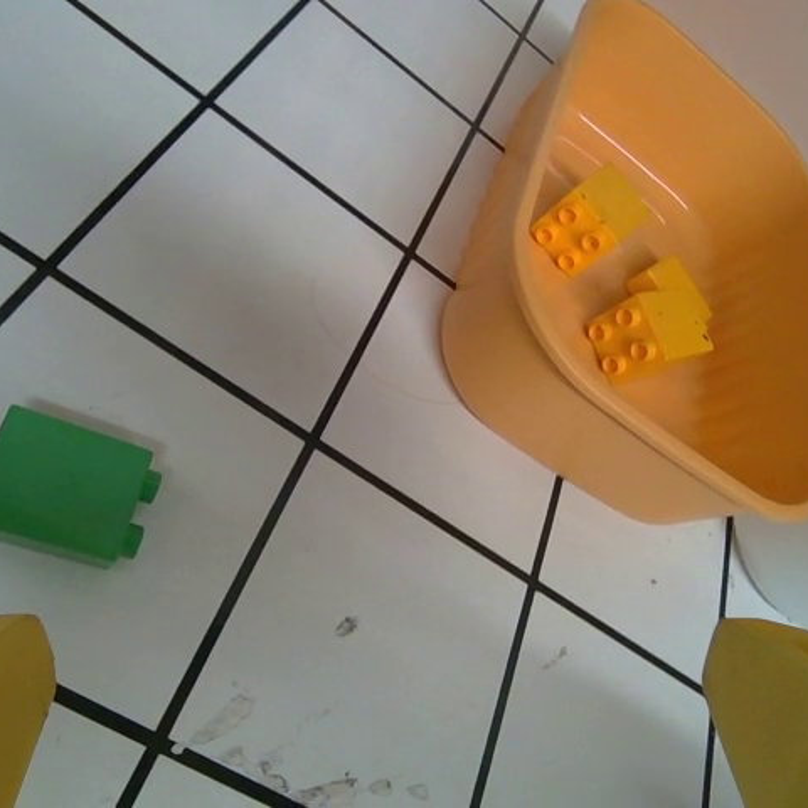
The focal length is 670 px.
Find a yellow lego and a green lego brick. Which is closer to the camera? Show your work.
Yellow lego: pixel (598, 214), depth: about 29.5 cm
Green lego brick: pixel (59, 487), depth: about 16.9 cm
Depths: 16.9 < 29.5
Closer to the camera: green lego brick
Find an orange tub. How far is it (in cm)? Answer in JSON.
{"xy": [729, 433], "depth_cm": 30.0}
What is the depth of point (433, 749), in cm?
20.7
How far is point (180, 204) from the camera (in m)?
0.235
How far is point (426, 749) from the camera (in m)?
0.206
